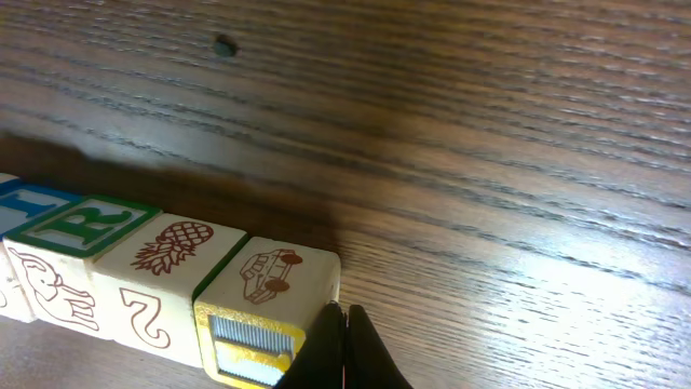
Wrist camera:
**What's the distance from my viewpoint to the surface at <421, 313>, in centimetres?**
The distance between the lens and the surface at <421, 313> is 10.8 centimetres.

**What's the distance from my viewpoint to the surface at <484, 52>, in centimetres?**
The distance between the lens and the surface at <484, 52> is 7.5 centimetres.

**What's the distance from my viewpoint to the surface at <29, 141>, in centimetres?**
The distance between the lens and the surface at <29, 141> is 11.9 centimetres.

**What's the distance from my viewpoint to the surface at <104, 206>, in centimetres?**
The distance between the lens and the surface at <104, 206> is 11.2 centimetres.

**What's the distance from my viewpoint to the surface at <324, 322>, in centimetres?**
The distance between the lens and the surface at <324, 322> is 8.0 centimetres.

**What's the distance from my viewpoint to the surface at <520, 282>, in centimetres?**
The distance between the lens and the surface at <520, 282> is 9.5 centimetres.

